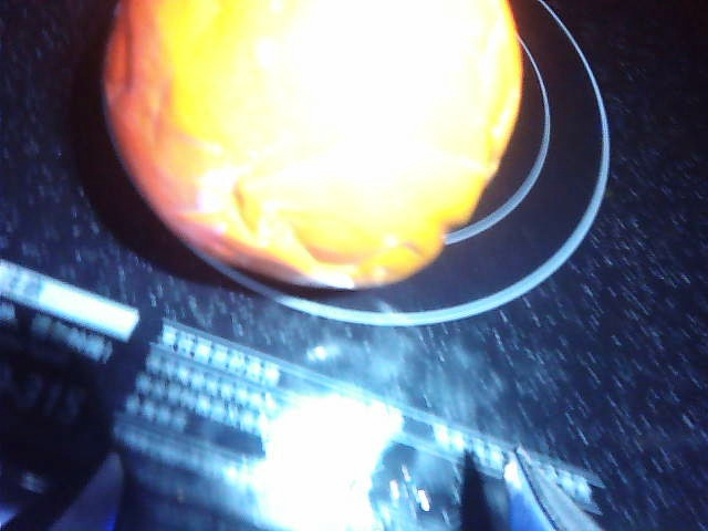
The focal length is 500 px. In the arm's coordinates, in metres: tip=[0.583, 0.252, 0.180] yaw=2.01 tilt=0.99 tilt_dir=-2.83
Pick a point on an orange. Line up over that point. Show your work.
Orange: pixel (313, 124)
Going straight down, the gripper lands at: (309, 461)
Error right in the picture ~ -0.007 m
Error up in the picture ~ 0.045 m
Picture right, in the arm's axes = (cos(yaw), sin(yaw)) = (cos(2.01), sin(2.01)) = (-0.425, 0.905)
Picture up, in the arm's axes = (-sin(yaw), cos(yaw)) = (-0.905, -0.425)
Move = error right * picture right + error up * picture up = -0.007 * (-0.425, 0.905) + 0.045 * (-0.905, -0.425) = (-0.038, -0.025) m
Target = tip + move = (0.583, 0.252) + (-0.038, -0.025) = (0.545, 0.227) m
Distance to move = sqrt((-0.038)**2 + (-0.025)**2) = 0.045 m
Lined up before the move (within 0.02 m)? 0.045 >= 0.02, so no
